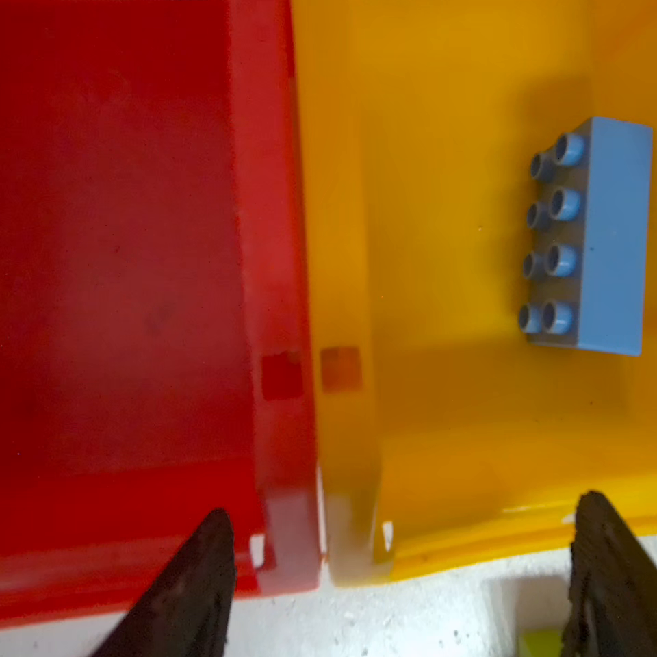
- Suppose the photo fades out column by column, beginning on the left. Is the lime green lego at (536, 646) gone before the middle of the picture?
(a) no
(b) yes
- a
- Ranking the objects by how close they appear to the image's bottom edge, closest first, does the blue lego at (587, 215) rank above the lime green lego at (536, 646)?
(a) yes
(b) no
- b
